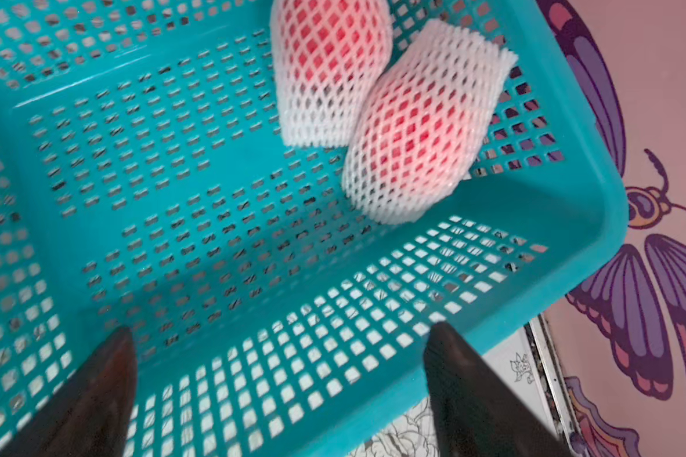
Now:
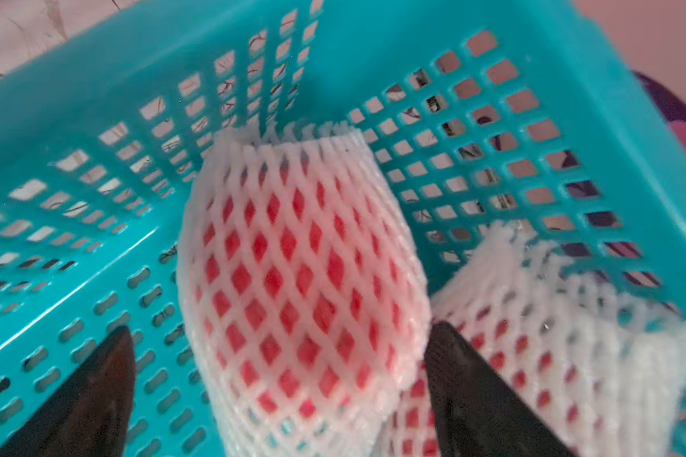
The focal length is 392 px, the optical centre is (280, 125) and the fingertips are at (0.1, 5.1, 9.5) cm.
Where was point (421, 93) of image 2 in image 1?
out of view
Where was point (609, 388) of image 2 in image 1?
[461, 60]
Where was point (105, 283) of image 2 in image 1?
[223, 37]
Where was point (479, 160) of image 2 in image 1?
out of view
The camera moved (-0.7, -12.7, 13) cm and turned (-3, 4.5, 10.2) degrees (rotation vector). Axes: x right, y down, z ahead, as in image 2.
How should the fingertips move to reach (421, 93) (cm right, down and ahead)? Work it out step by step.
Same point in image 1: out of view, so can't triangulate
Depth ~ 14.7 cm
Right of the camera = (x - centre x) * depth / focal length = (421 - 280) * 14.7 / 392 = 5.3 cm
Down from the camera = (y - centre y) * depth / focal length = (93 - 125) * 14.7 / 392 = -1.2 cm
From the fingertips = (right, down, depth) - fingertips = (5.3, -1.2, 14.7) - (0.1, 5.1, 9.5) = (5.2, -6.3, 5.2) cm
If I closed now, would that point be between the fingertips? no
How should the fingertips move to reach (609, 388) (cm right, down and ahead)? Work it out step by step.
Same point in image 1: (461, 60)
Lens distortion: small
Corrected for the turn = (461, 60) rotated by (3, -4.5, -10.2) degrees = (411, 13)
Shift in y = 13 - 388 = -375 px
Pixels from centre = 13 - 125 = -112 px
Depth = (focal length * move down - pixels from centre * move ahead) / shift = (392 * (-12.7) - (-112) * 13) / (-375) = (-4978.4 - (-1456)) / (-375) = -3522.4 / (-375) = 9.4 cm
Right of the camera ~ 7.9 cm
Down from the camera ~ 5.9 cm
From the fingertips = (right, down, depth) - fingertips = (7.9, 5.9, 9.4) - (0.1, 5.1, 9.5) = (7.8, 0.8, -0.1) cm
If I closed now, would that point be between the fingertips? no
